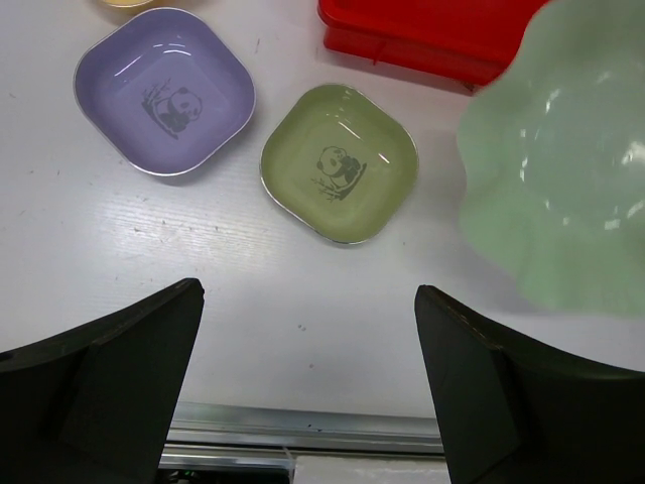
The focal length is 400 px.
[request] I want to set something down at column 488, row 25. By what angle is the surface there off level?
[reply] 1 deg
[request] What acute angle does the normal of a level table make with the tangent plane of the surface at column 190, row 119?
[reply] 90 deg
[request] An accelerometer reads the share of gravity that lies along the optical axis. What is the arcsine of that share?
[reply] 79 deg
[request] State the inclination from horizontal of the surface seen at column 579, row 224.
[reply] 22 deg
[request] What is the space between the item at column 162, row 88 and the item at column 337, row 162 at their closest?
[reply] 26 millimetres
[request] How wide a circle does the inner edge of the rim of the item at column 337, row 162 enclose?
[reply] 147 millimetres
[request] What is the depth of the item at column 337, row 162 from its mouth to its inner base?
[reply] 22 millimetres
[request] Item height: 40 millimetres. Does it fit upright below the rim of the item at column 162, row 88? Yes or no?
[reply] No
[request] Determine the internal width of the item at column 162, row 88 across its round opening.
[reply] 143 millimetres
